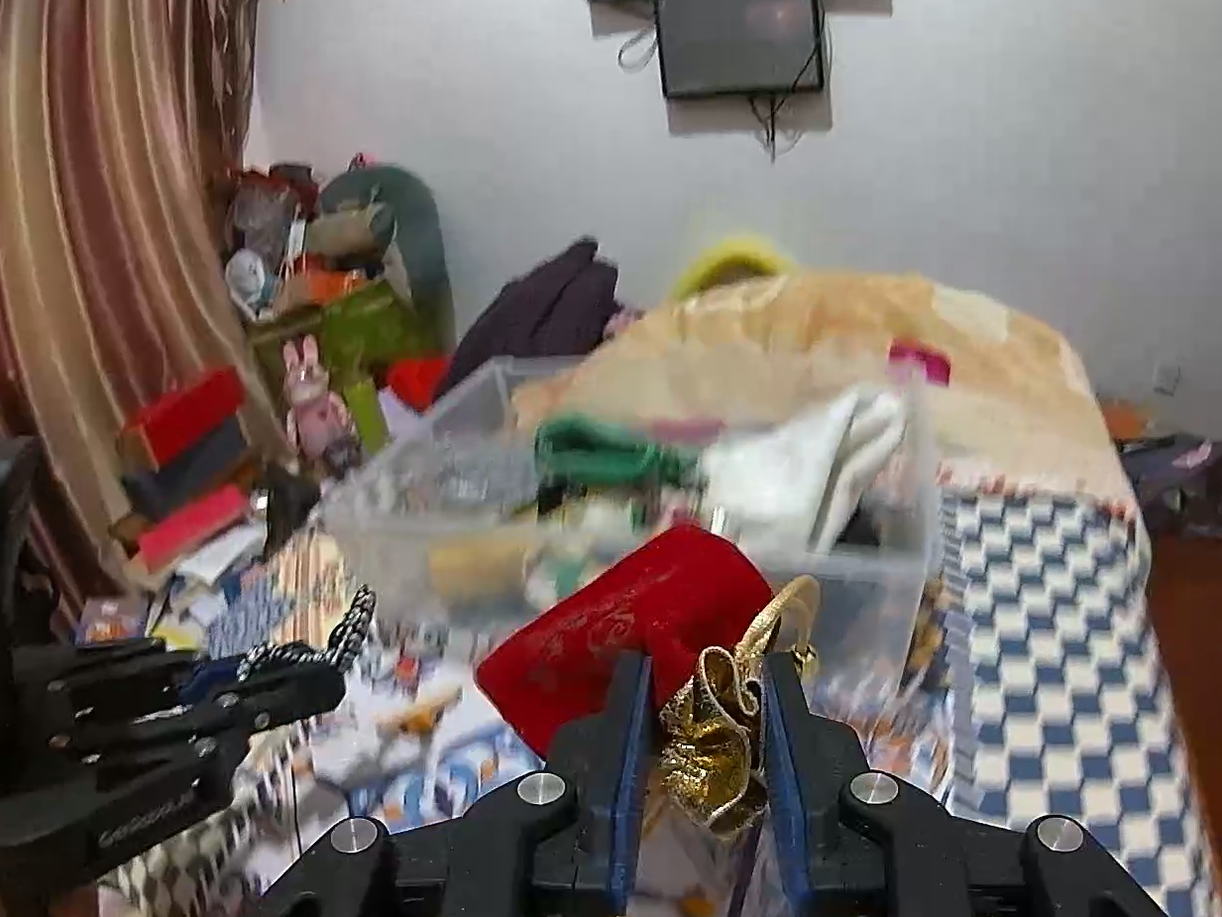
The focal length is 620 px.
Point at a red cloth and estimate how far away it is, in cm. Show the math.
Pixel: (685, 594)
Opposite edges: (510, 724), (746, 558)
Apparent span = √((746 - 510)² + (724 - 558)²) = 289 px
Actual span ≈ 6.8 cm
Distance = focal length · actual span / apparent span = 620 · 6.8 / 289 = 14.6 cm
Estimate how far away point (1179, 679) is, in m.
0.886
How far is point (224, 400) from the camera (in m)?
0.937
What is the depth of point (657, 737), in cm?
11.3
